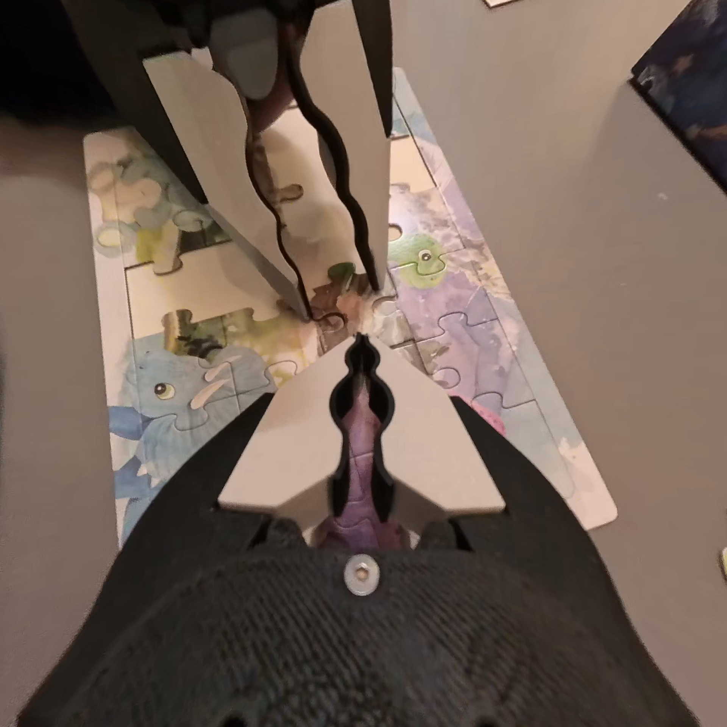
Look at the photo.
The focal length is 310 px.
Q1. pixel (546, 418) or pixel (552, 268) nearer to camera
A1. Pixel (546, 418) is nearer the lens.

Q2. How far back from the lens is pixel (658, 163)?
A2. Looks like 0.193 meters.

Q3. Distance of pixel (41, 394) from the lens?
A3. About 0.153 meters.

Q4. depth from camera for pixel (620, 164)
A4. Depth: 0.192 meters.

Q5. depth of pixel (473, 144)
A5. The depth is 0.197 meters.

